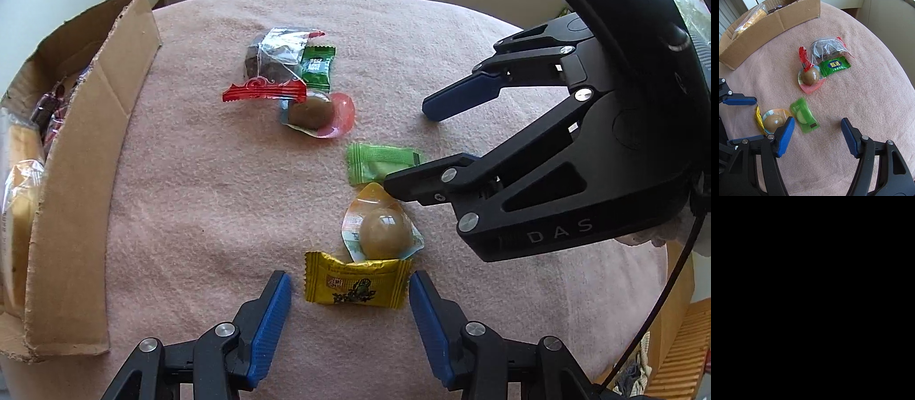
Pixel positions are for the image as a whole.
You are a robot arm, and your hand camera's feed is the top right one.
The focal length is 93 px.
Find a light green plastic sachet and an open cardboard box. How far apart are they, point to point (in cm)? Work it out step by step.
Light green plastic sachet: pixel (804, 115), depth ≈ 12.0 cm
Open cardboard box: pixel (758, 26), depth ≈ 10.3 cm
Gap in the image plane ≈ 17.0 cm
Depth gap = 12.0 - 10.3 = 1.7 cm
Total distance = sqrt(gap in the image plane^2 + depth gap^2) = sqrt(17.0^2 + 1.7^2) = 17.1 cm
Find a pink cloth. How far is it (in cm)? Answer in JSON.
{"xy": [868, 93], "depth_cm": 12.6}
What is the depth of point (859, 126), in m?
0.12
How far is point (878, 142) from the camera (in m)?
0.07
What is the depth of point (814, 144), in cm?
11.5
